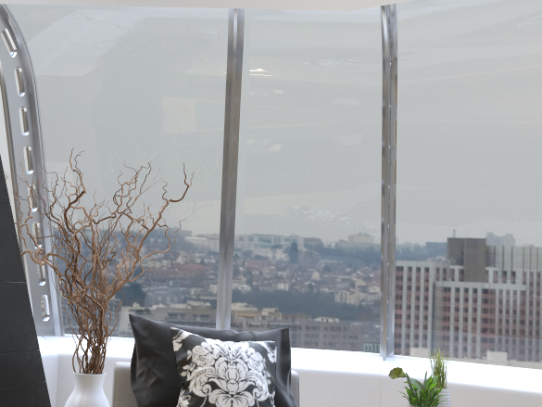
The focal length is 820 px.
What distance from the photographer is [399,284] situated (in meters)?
6.45

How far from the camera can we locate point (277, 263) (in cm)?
647

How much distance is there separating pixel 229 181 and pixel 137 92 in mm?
999

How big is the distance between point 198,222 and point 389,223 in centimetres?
146

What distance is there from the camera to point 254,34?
19.7 feet

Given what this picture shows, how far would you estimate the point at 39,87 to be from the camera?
6.20m

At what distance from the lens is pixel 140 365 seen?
4.79m

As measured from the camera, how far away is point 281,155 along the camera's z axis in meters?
6.31

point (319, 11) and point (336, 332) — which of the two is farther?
point (336, 332)

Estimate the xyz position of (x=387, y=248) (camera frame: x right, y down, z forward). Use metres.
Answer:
(0.86, 0.33, 6.22)

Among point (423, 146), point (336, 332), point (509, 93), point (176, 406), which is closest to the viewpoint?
point (176, 406)

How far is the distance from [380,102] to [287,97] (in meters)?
0.69

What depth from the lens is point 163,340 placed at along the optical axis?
15.8 feet

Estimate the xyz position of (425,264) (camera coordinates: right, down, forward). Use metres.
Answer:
(1.15, 0.46, 6.31)

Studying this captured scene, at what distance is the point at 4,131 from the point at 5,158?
206 millimetres

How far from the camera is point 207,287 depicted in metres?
6.51

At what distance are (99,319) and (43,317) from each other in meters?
1.19

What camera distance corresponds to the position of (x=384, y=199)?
6082 millimetres

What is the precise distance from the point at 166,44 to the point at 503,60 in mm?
2369

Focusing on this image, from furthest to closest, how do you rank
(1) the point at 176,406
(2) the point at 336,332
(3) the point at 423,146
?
(2) the point at 336,332, (3) the point at 423,146, (1) the point at 176,406

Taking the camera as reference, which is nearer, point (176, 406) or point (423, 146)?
point (176, 406)

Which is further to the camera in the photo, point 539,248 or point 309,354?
point 309,354

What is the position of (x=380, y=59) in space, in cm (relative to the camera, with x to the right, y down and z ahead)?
(79, -105, 611)
